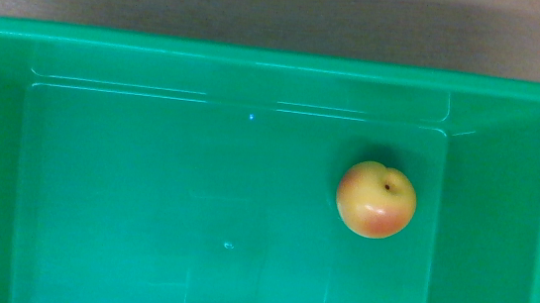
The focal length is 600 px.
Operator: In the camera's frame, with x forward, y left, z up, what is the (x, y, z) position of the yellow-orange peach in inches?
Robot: (17.9, -3.3, -0.9)
